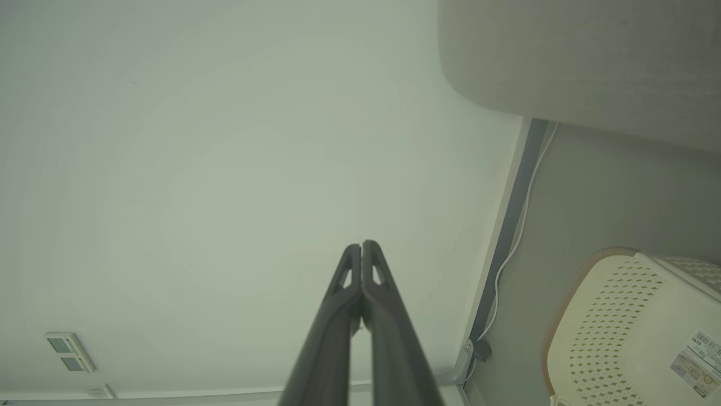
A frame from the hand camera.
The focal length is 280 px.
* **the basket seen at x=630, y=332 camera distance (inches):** 17
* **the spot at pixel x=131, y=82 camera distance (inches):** 20
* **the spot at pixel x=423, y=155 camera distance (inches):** 26
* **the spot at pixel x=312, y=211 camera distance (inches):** 27
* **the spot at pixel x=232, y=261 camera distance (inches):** 28
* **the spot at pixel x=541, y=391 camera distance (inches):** 27
